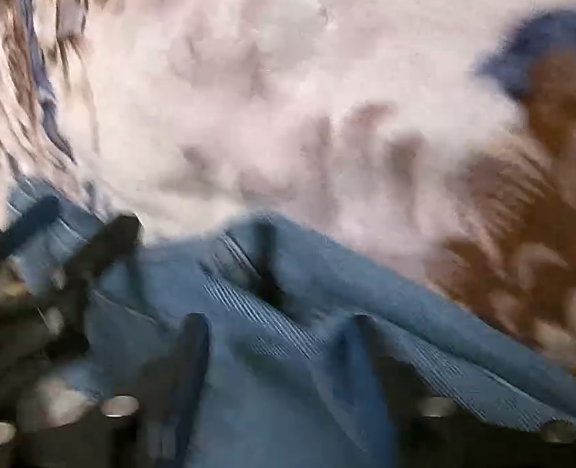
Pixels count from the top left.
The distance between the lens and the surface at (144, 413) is 7.9 cm.
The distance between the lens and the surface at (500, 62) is 9.5 cm.
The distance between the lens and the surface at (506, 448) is 6.6 cm.
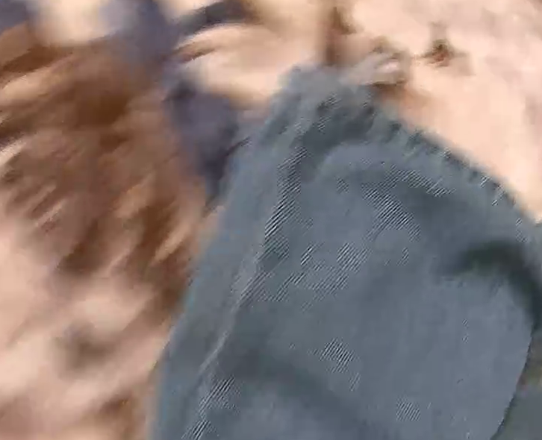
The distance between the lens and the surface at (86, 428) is 14.2 cm.
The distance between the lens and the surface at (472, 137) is 23.1 cm.
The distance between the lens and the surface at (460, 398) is 17.3 cm.
